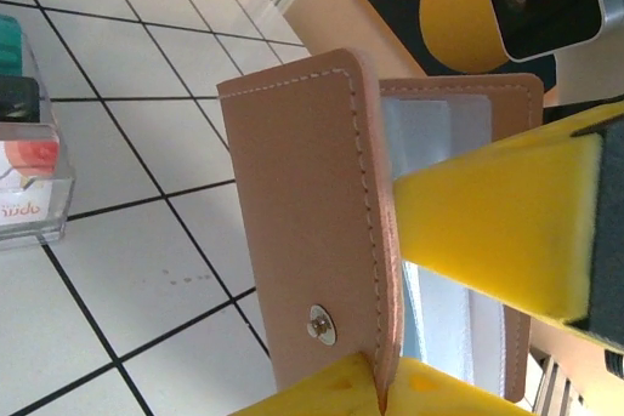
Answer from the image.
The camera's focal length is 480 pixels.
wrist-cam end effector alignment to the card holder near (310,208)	Left 1 centimeter and up 3 centimeters
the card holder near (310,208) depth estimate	9 centimeters
